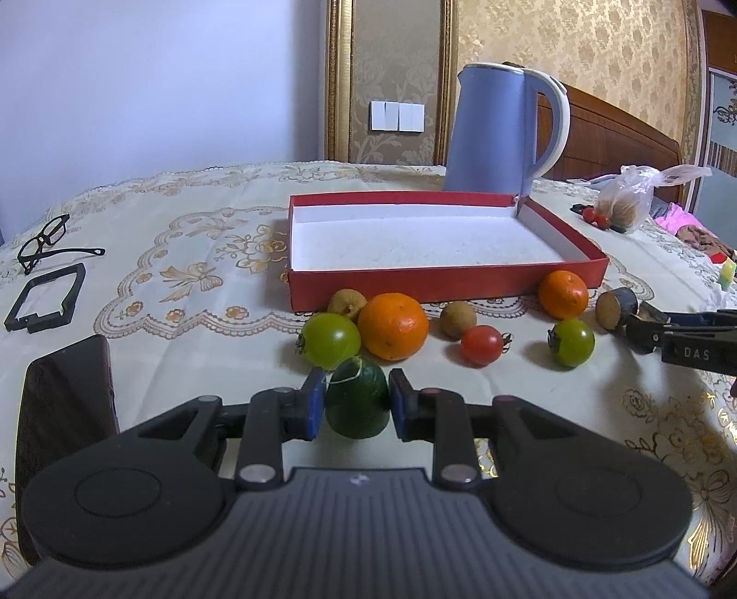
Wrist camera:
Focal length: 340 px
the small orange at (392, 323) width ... 4.1 cm
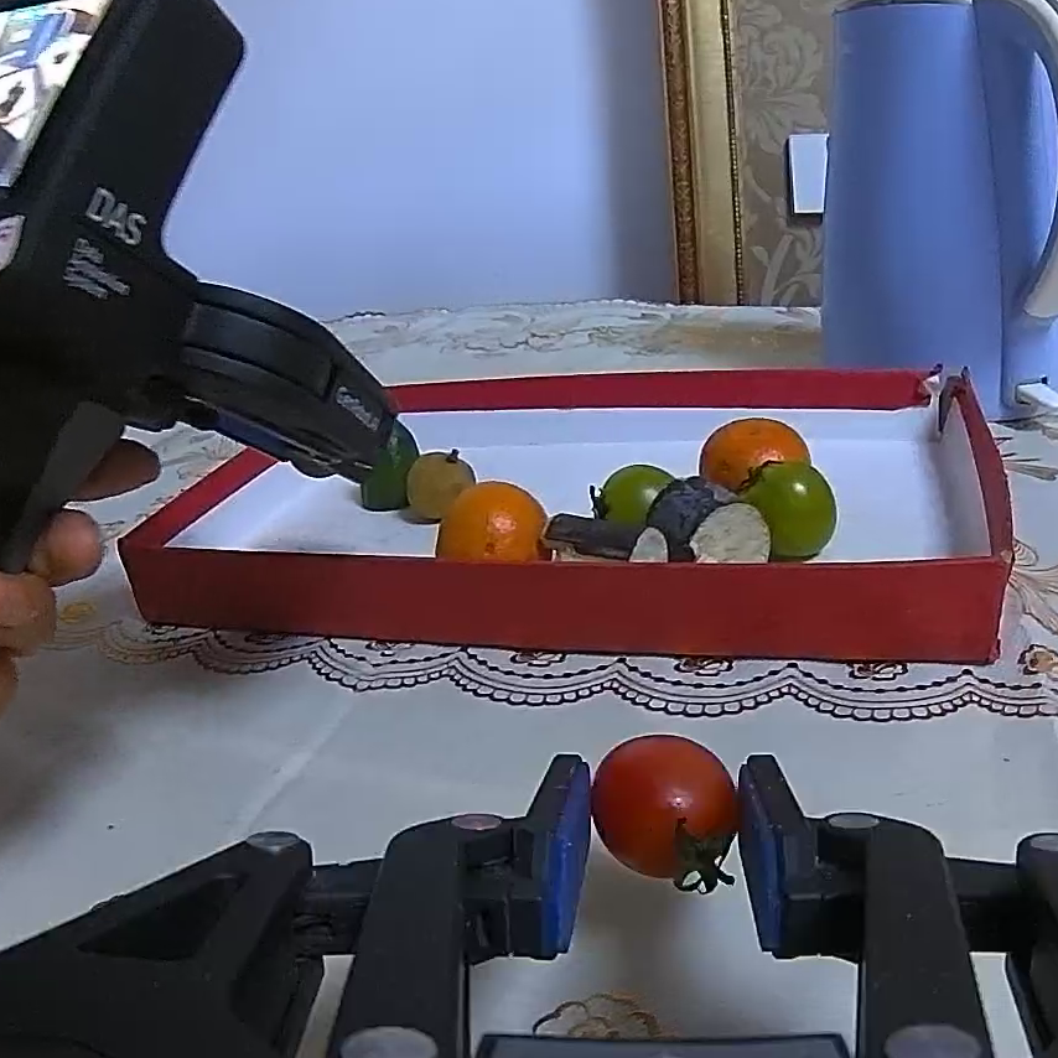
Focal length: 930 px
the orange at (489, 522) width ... 3.5 cm
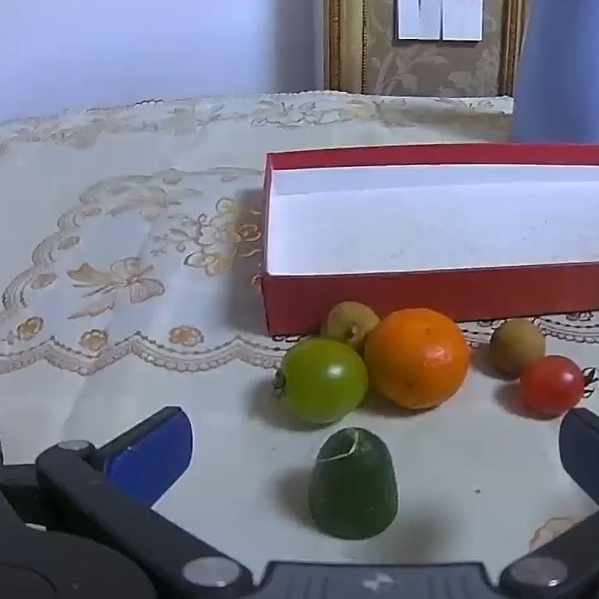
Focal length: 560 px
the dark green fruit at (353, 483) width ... 2.8 cm
